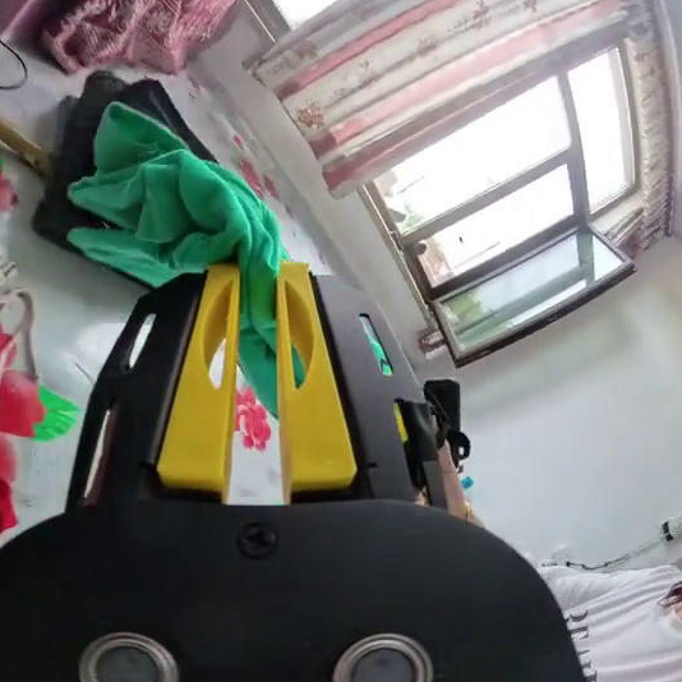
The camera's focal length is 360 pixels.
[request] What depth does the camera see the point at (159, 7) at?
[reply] About 0.518 metres
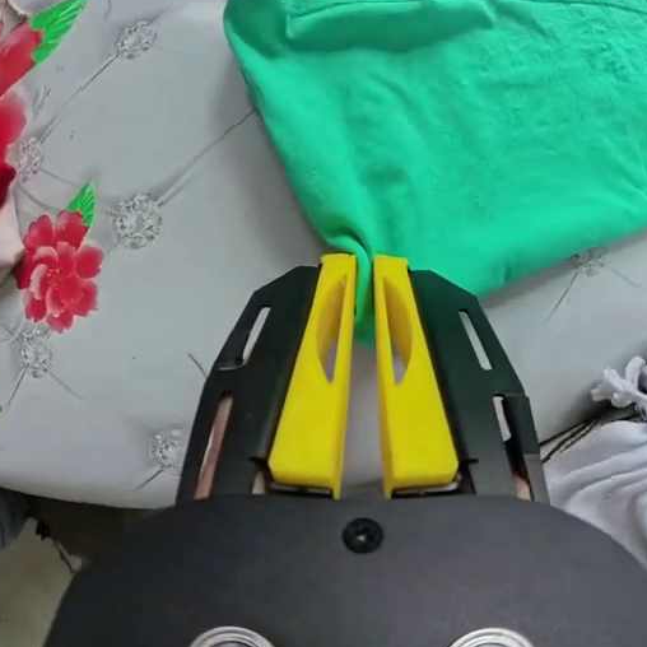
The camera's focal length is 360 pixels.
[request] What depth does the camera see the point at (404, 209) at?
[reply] About 0.171 metres
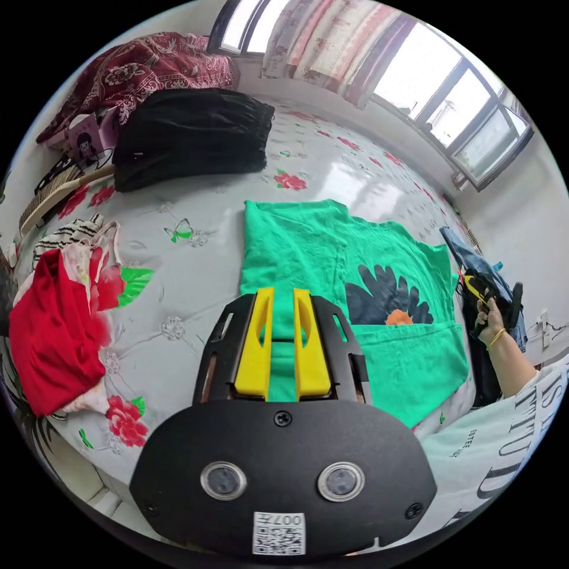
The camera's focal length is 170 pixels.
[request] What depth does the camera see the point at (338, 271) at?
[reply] About 0.245 metres
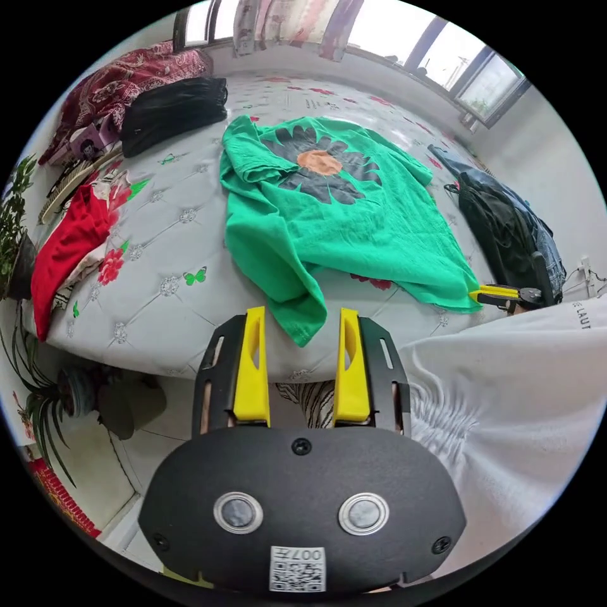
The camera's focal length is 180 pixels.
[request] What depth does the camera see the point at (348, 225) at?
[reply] About 0.221 metres
